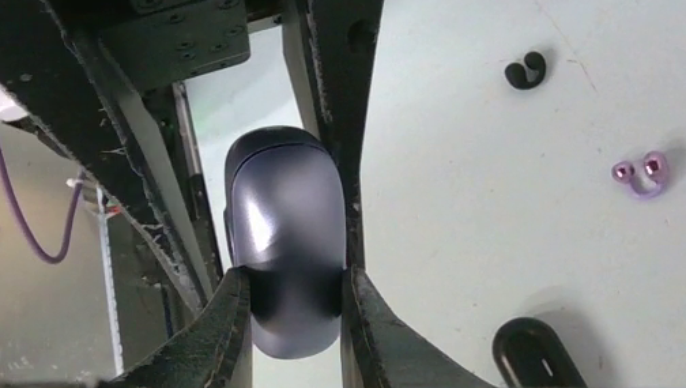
[request] From the camera's point of view, is the surface at (515, 282) or the case seen at (283, 210) farther away? Reply in plain English.
[reply] The surface at (515, 282) lies farther out.
[request] Tell me how far into the scene the surface at (554, 195) sits, measured from the camera. Answer in cm. Reply in plain English.
[reply] Somewhere near 38.1 centimeters.
[request] Say the depth of the surface at (647, 109). Answer in cm. Reply in plain English.
[reply] That's 37.0 centimeters.
[request] What depth would a depth sensor at the camera report for the surface at (521, 101) (cm)? Reply in plain English.
[reply] Its depth is about 40.7 centimeters.
